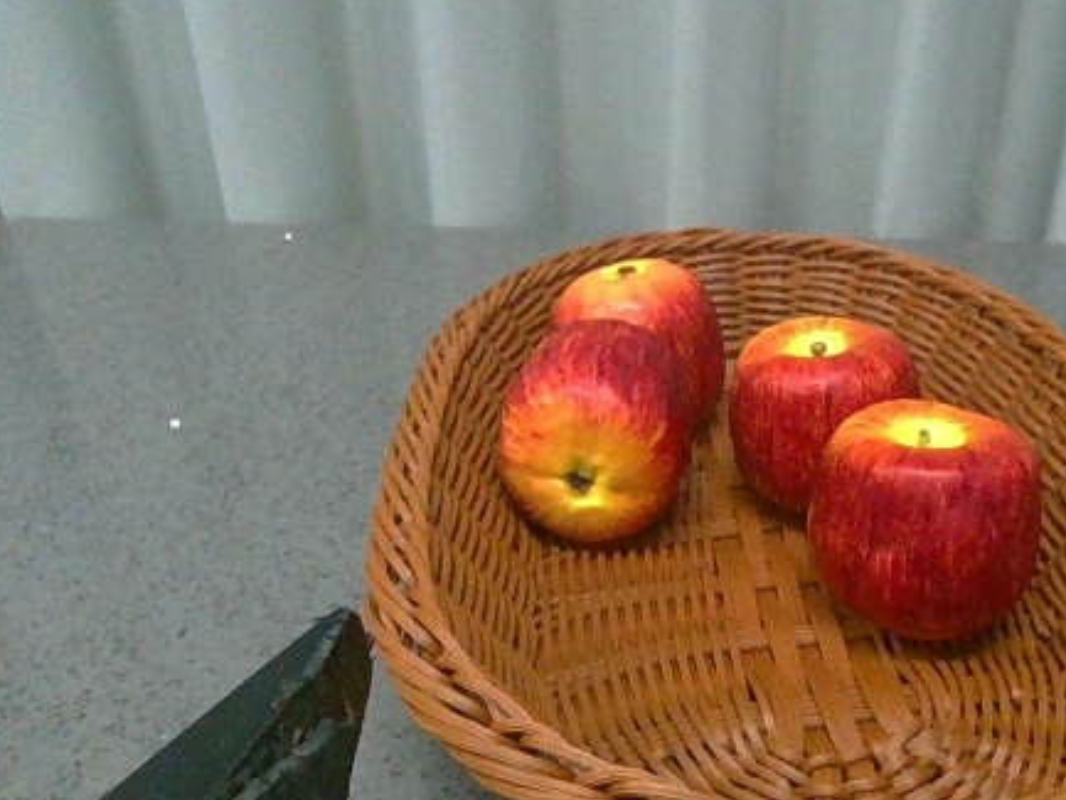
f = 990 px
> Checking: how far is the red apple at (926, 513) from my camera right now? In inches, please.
It's about 10.7 inches away.
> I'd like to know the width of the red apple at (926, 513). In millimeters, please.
Something like 66 millimeters.
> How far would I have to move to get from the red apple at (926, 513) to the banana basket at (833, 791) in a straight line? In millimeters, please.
Estimated: 78 millimeters.
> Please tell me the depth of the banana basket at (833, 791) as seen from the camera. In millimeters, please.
About 256 millimeters from the camera.
